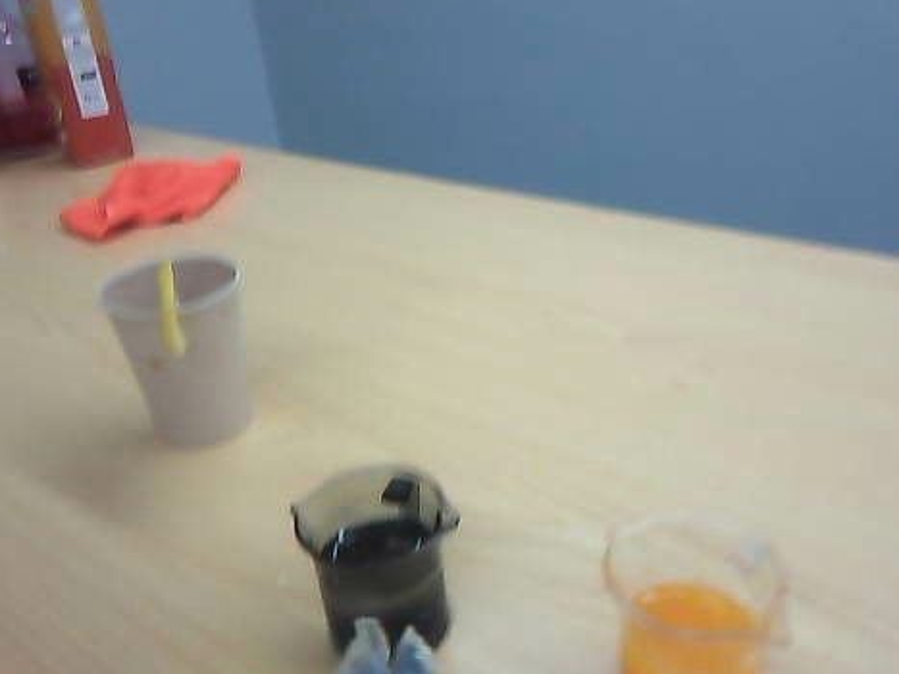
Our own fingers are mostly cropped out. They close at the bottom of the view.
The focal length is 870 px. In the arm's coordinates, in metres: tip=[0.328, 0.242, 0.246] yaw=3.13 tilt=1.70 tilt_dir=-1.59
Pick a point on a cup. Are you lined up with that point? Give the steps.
Cup: at (380, 559)
Going straight down, the gripper lands: below the picture
Error right in the picture ≈ -0.038 m
Error up in the picture ≈ 0.189 m
Picture right, in the arm's axes = (cos(yaw), sin(yaw)) = (cos(3.13), sin(3.13)) = (-1.000, 0.012)
Picture up, in the arm's axes = (-sin(yaw), cos(yaw)) = (-0.012, -1.000)
Move = error right × picture right + error up × picture up = -0.038 × (-1.000, 0.012) + 0.189 × (-0.012, -1.000) = (0.036, -0.189) m
Goal = tip + move = (0.328, 0.242) + (0.036, -0.189) = (0.364, 0.053) m
Distance to move = √(0.036² + (-0.189)²) = 0.192 m
Lined up (within 0.02 m)? 0.192 ≥ 0.02, so no
